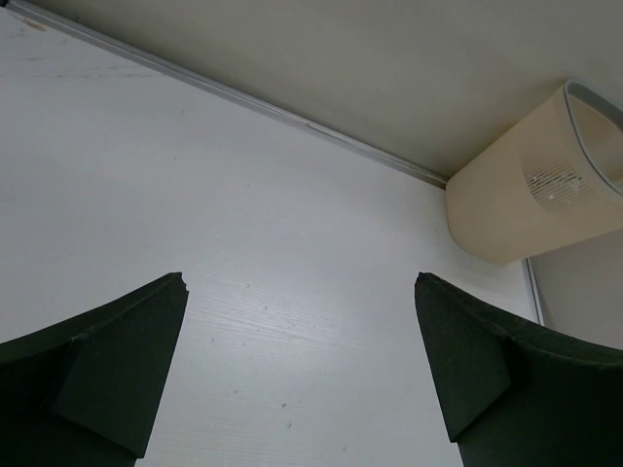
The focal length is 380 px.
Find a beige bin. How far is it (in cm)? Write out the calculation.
Position in the image: (541, 192)
Opposite edges: (504, 135), (589, 236)
Size in pixels = √((589 - 504)² + (236 - 135)²) = 132 px
Physical size ≈ 23.9 cm
Distance = focal length × physical size / size in pixels = 380 × 23.9 / 132 = 68.8 cm
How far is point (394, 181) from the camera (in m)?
0.801
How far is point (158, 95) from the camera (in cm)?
62.0
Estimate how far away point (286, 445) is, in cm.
49.9
